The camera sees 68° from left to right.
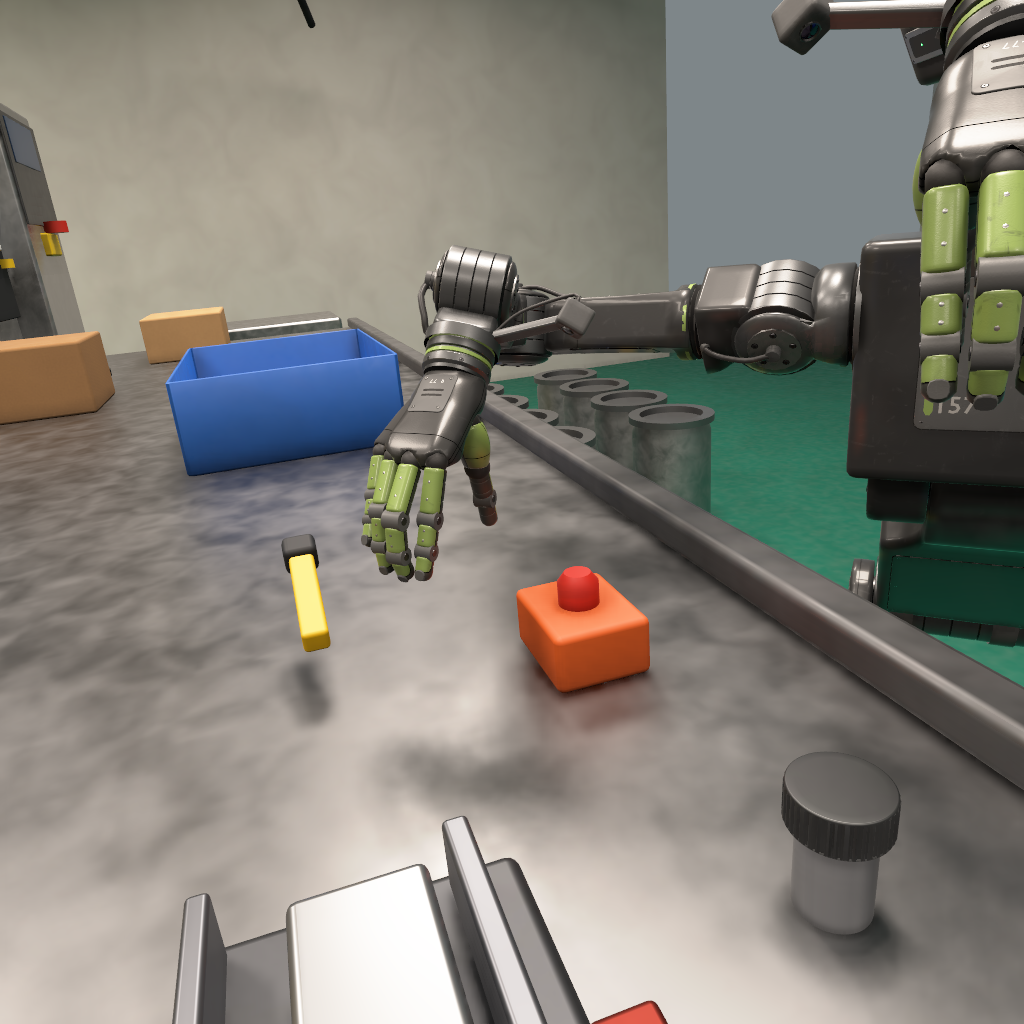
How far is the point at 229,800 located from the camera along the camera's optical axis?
505mm

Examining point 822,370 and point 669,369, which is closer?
point 822,370

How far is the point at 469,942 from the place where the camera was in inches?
13.20

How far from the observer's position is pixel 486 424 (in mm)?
1454

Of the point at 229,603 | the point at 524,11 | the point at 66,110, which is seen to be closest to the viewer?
the point at 229,603

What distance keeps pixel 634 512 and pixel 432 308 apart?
225.35 inches

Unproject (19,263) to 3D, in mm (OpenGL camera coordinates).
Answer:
(-2130, 1075, -3276)

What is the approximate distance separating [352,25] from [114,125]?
1.830m

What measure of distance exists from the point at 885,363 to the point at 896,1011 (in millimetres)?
585

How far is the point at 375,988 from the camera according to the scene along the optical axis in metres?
0.270

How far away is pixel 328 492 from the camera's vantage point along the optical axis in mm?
1129

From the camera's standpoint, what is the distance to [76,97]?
5130 millimetres

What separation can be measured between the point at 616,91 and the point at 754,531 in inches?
187.75

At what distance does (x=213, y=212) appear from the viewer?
559.0cm

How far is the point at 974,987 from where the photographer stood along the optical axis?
344 mm

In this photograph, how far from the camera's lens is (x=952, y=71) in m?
0.348

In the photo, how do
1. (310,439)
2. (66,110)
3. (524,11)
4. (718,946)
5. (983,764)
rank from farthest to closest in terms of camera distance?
(524,11), (66,110), (310,439), (983,764), (718,946)

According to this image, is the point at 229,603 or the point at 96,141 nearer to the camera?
the point at 229,603

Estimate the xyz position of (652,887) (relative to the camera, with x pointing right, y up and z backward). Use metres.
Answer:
(0.076, -0.203, -0.410)

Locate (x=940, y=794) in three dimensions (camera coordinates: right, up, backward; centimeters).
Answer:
(25.8, -17.0, -45.7)

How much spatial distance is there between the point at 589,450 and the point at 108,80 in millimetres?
5737

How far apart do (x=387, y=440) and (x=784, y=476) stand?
3.348 metres

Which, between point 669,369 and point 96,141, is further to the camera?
point 669,369
